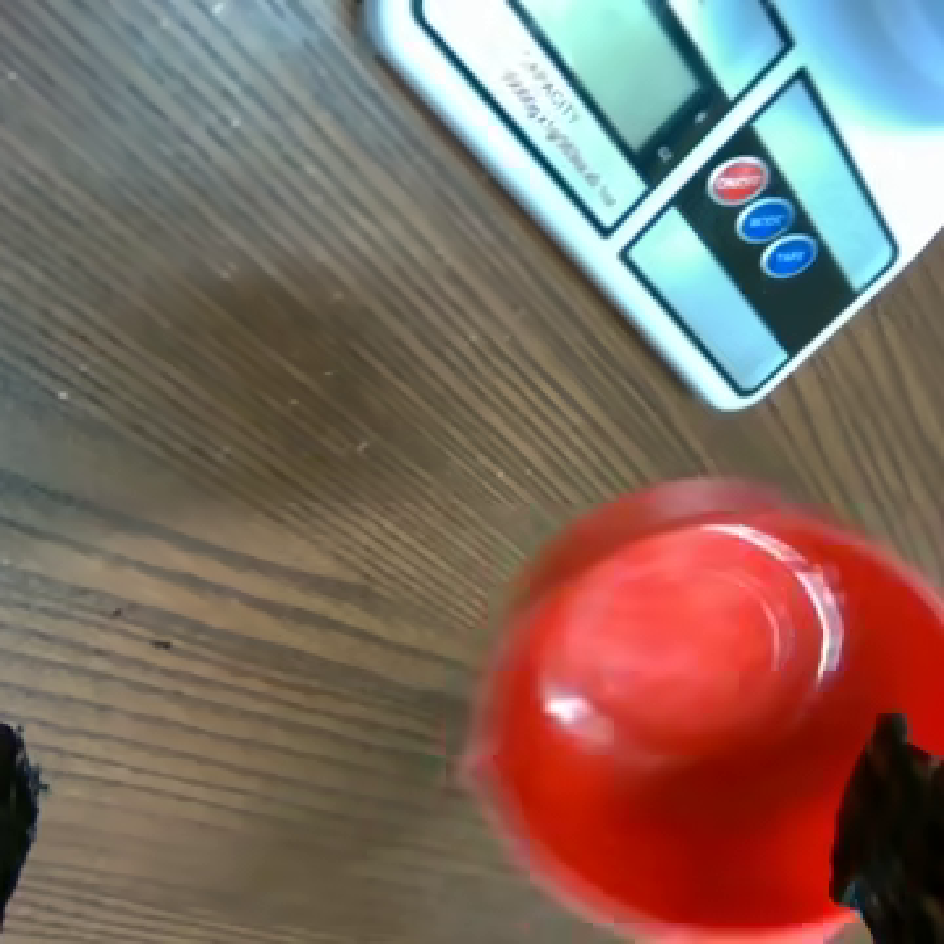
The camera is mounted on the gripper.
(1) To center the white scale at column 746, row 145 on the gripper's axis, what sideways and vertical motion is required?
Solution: 7cm right, 5cm up
